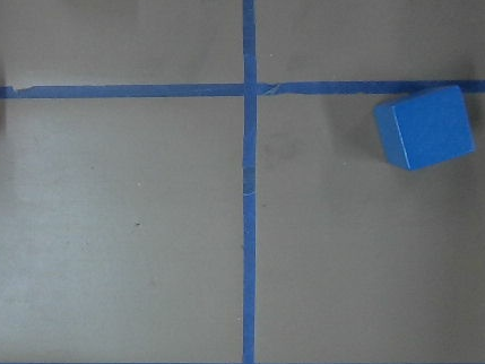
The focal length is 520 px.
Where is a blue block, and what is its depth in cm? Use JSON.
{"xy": [424, 127], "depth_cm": 37.1}
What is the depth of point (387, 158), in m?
0.421
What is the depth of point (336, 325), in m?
0.450
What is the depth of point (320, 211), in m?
0.433
